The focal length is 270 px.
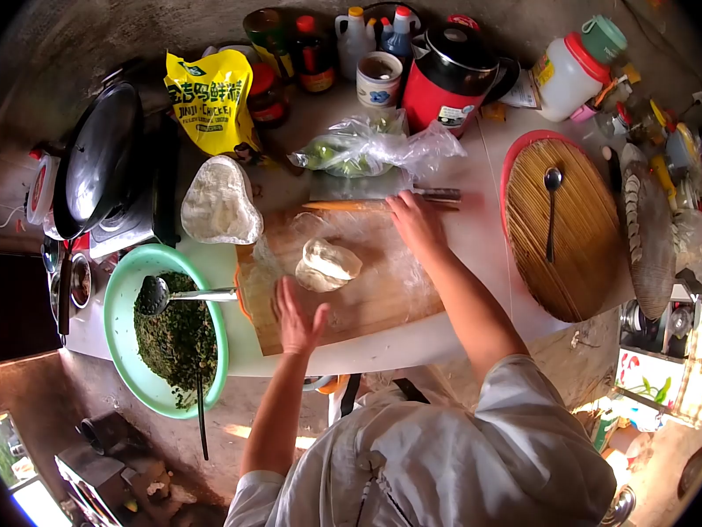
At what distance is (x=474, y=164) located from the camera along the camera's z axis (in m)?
0.540

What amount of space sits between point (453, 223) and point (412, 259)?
12.3 cm

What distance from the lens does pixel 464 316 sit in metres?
0.338

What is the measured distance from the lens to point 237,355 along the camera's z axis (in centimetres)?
57.5

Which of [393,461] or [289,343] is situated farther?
[289,343]

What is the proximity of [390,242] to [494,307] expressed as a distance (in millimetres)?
250

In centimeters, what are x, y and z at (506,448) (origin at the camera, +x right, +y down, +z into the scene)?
(13.9, 16.6, 16.7)

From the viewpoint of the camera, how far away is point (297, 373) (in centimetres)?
41.6

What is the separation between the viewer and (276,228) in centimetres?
52.5

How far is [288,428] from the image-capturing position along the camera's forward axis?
1.157 ft

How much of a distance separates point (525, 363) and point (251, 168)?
0.601m

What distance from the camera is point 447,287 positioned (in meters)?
0.377

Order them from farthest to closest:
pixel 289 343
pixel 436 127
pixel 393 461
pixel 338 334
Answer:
pixel 338 334, pixel 289 343, pixel 436 127, pixel 393 461

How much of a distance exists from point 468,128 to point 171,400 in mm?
945

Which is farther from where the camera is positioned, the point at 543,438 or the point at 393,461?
the point at 393,461

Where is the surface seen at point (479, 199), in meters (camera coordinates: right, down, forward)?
(0.287, -0.140, 0.537)

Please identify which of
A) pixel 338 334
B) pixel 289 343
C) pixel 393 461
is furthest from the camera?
pixel 338 334

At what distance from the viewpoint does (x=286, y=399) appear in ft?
1.216

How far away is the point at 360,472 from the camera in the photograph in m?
0.217

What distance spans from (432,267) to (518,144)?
1.017ft

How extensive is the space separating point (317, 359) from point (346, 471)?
0.348m

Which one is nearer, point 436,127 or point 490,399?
point 490,399

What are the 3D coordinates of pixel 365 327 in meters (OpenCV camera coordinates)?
(0.027, 0.123, 0.512)
